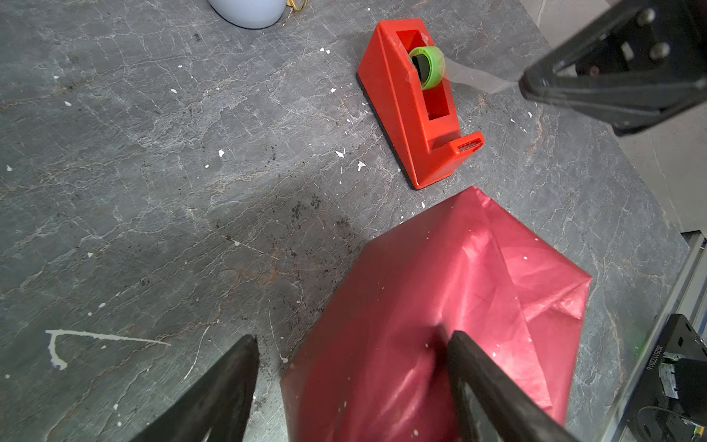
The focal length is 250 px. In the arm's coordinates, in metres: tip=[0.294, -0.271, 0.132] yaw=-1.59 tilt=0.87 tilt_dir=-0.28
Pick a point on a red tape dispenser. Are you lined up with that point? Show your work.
Red tape dispenser: at (401, 69)
Spot straight below the gripper: (351, 352)
Gap right in the picture ~ 0.067 m
Gap up in the picture ~ 0.212 m
Picture right, in the arm's axes = (cos(yaw), sin(yaw)) = (cos(-1.59), sin(-1.59)) = (-0.019, -1.000)
Picture up, in the arm's axes = (-sin(yaw), cos(yaw)) = (1.000, -0.019)
Move = gap right * picture right + gap up * picture up = 0.067 * (-0.019, -1.000) + 0.212 * (1.000, -0.019) = (0.211, -0.071) m
New position = tip + move = (0.294, -0.271) + (0.211, -0.071) = (0.505, -0.342) m
Distance to move = sqrt(0.211**2 + (-0.071)**2) = 0.223 m
Lined up (within 0.02 m)? 0.223 >= 0.02, so no
